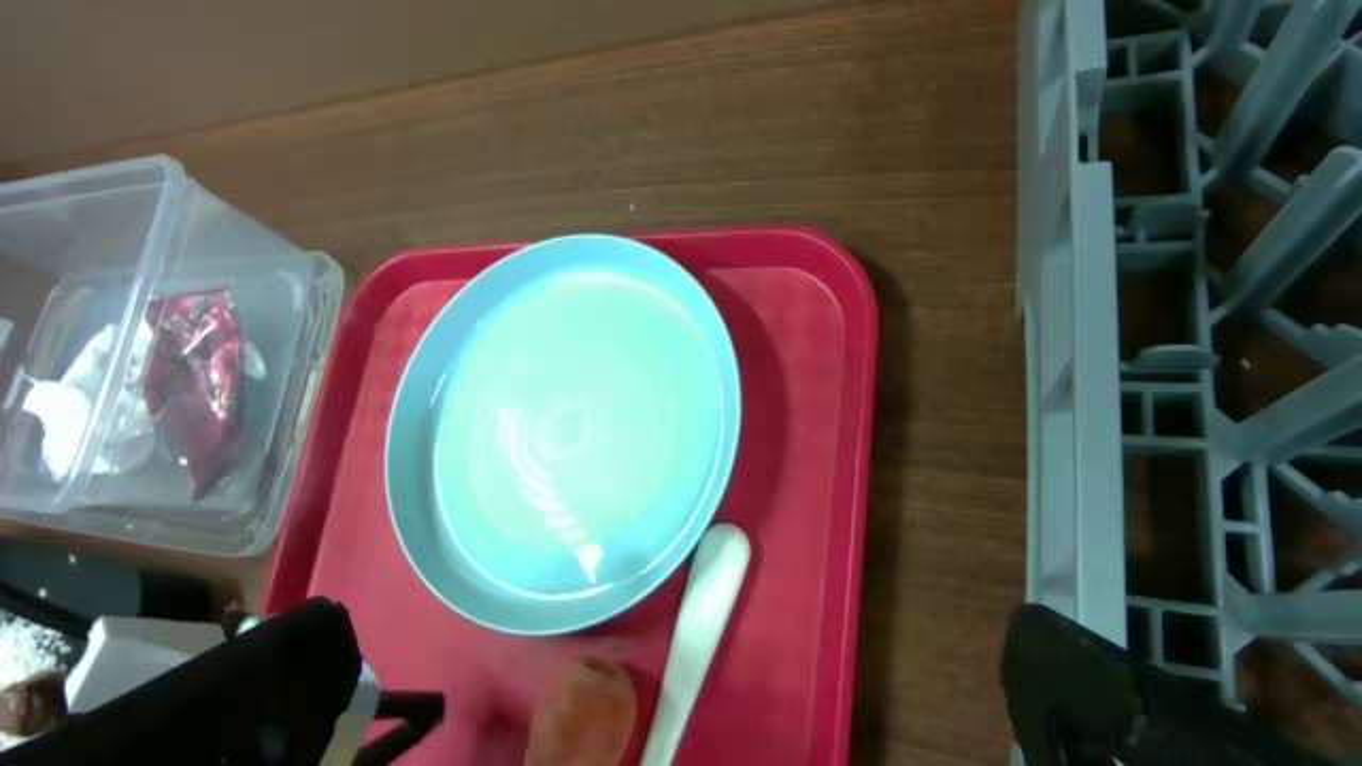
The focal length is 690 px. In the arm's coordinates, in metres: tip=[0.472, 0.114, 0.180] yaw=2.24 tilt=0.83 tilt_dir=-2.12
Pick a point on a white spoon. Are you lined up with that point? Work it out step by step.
White spoon: at (726, 550)
Spot straight below the gripper: (842, 626)
Error right in the image ≈ -0.045 m
Error up in the image ≈ 0.029 m
Image right, in the arm's axes = (cos(yaw), sin(yaw)) = (cos(2.24), sin(2.24)) = (-0.620, 0.784)
Image up, in the arm's axes = (-sin(yaw), cos(yaw)) = (-0.784, -0.620)
Move = error right × image right + error up × image up = -0.045 × (-0.620, 0.784) + 0.029 × (-0.784, -0.620) = (0.005, -0.053) m
Target = tip + move = (0.472, 0.114) + (0.005, -0.053) = (0.477, 0.061) m
Length of the move = √(0.005² + (-0.053)²) = 0.053 m
Lined up (within 0.02 m)? 0.053 ≥ 0.02, so no
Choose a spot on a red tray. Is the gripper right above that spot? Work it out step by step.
Red tray: at (782, 277)
Spot straight below the gripper: (842, 626)
Error right in the image ≈ -0.018 m
Error up in the image ≈ 0.148 m
Image right, in the arm's axes = (cos(yaw), sin(yaw)) = (cos(2.24), sin(2.24)) = (-0.620, 0.784)
Image up, in the arm's axes = (-sin(yaw), cos(yaw)) = (-0.784, -0.620)
Move = error right × image right + error up × image up = -0.018 × (-0.620, 0.784) + 0.148 × (-0.784, -0.620) = (-0.105, -0.106) m
Target = tip + move = (0.472, 0.114) + (-0.105, -0.106) = (0.367, 0.008) m
Length of the move = √((-0.105)² + (-0.106)²) = 0.149 m
Lined up (within 0.02 m)? 0.149 ≥ 0.02, so no
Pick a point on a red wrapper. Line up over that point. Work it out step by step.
Red wrapper: at (192, 384)
Spot straight below the gripper: (842, 626)
Error right in the image ≈ -0.371 m
Error up in the image ≈ 0.133 m
Image right, in the arm's axes = (cos(yaw), sin(yaw)) = (cos(2.24), sin(2.24)) = (-0.620, 0.784)
Image up, in the arm's axes = (-sin(yaw), cos(yaw)) = (-0.784, -0.620)
Move = error right × image right + error up × image up = -0.371 × (-0.620, 0.784) + 0.133 × (-0.784, -0.620) = (0.126, -0.373) m
Target = tip + move = (0.472, 0.114) + (0.126, -0.373) = (0.598, -0.259) m
Length of the move = √(0.126² + (-0.373)²) = 0.394 m
Lined up already (within 0.02 m)? 0.394 ≥ 0.02, so no
